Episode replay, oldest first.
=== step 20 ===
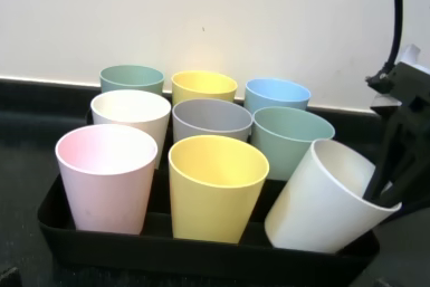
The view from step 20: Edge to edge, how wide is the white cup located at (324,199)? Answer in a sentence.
In reality, the white cup located at (324,199) is 0.064 m wide.

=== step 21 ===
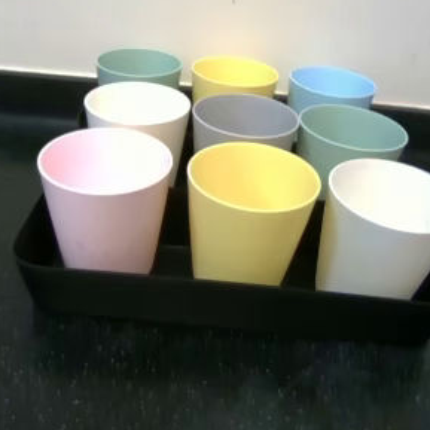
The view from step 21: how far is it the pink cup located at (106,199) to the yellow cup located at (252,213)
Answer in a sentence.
In the real scene, the pink cup located at (106,199) and the yellow cup located at (252,213) are separated by 0.077 m, point to point.

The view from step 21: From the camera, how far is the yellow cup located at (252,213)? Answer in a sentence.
Along the camera's viewing axis, the yellow cup located at (252,213) is 0.252 m out.

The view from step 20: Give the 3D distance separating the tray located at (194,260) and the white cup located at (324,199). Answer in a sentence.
Between the tray located at (194,260) and the white cup located at (324,199), the distance is 0.104 m.

